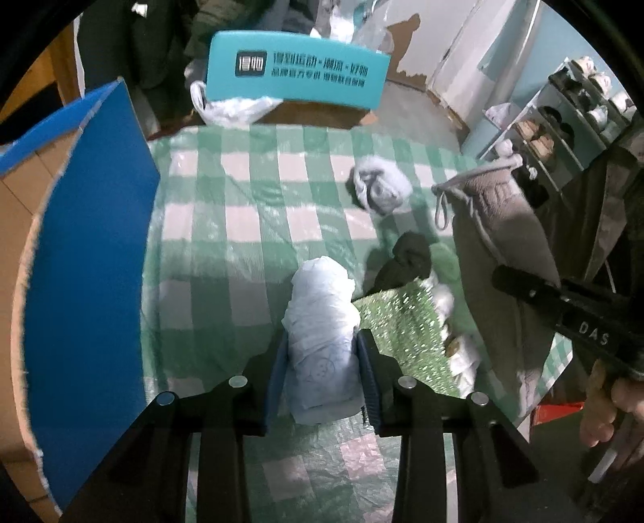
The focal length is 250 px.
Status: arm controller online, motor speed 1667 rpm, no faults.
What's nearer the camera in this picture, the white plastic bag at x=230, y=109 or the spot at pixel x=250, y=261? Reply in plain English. Out of the white plastic bag at x=230, y=109 and the spot at pixel x=250, y=261, closest to the camera is the spot at pixel x=250, y=261.
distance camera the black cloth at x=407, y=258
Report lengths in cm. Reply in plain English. The z-distance from the camera to the black cloth at x=407, y=258 is 17.9 cm.
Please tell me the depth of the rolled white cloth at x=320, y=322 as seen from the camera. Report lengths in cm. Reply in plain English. The z-distance from the camera to the rolled white cloth at x=320, y=322 is 11.6 cm.
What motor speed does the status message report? The reported motor speed is 1667 rpm.
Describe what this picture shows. A black two-jawed gripper is at a rolled white cloth on a checked tablecloth, with other bundles of fabric, a grey drawstring bag, a teal box and a rack of shoes around it.
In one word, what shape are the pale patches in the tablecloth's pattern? Square
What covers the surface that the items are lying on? It is covered by a green and white checked tablecloth.
